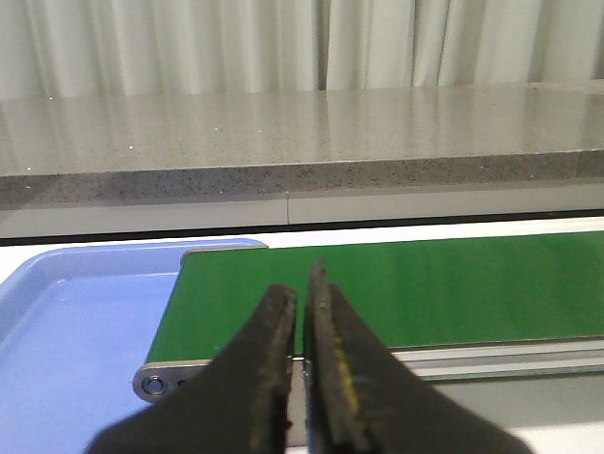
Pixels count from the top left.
Question: Tell me if the point at (345, 259) is beyond 30 cm from the camera. Reply YES or NO.
Answer: YES.

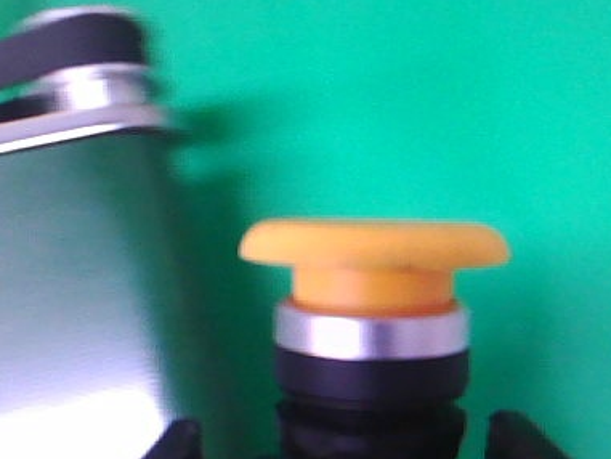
Question: Tell me if the point at (204, 321) is beyond 9 cm from the camera. Reply YES or NO.
Answer: YES.

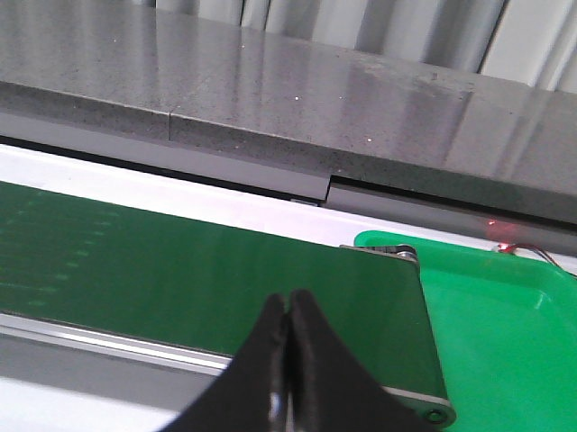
Question: Tell me if the point at (554, 180) is beyond 30 cm from the camera. Reply YES or NO.
Answer: YES.

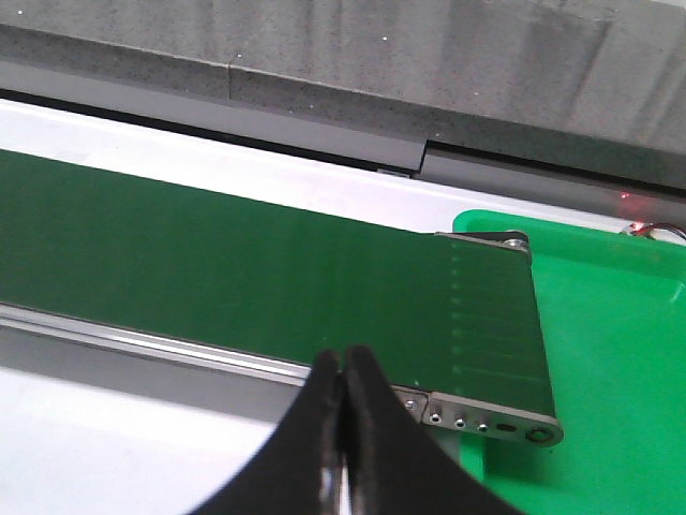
Question: Tell me if the point at (89, 162) is beyond 100 cm from the camera. Reply YES or NO.
Answer: NO.

